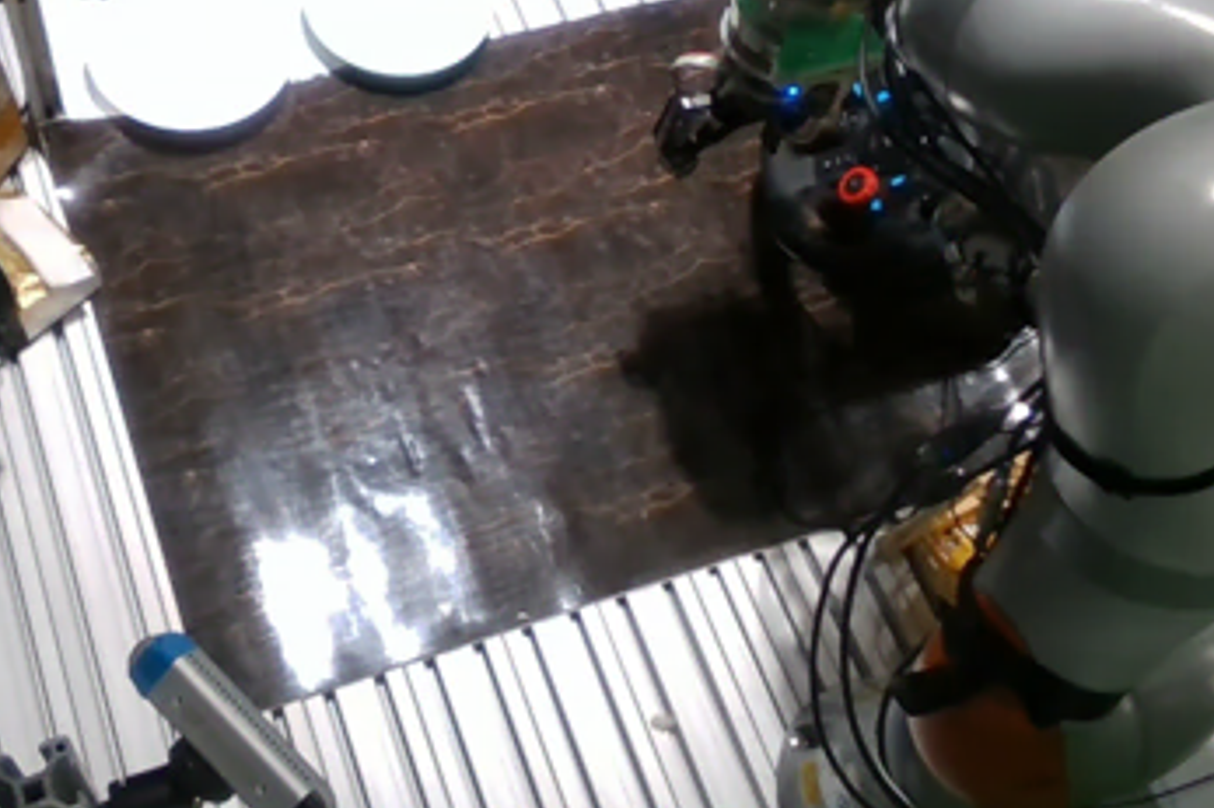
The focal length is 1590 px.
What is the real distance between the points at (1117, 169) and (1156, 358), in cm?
8.9
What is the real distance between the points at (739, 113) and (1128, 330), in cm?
56.6
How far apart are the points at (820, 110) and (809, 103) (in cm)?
1.4
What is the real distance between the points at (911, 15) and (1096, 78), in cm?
11.7
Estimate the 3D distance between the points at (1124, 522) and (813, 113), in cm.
55.3
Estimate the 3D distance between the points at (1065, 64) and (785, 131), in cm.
50.0
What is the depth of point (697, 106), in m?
1.239
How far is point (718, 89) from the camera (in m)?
1.232
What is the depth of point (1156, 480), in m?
0.792
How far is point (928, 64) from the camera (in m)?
0.895
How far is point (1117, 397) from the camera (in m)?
0.748
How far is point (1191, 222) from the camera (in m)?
0.700
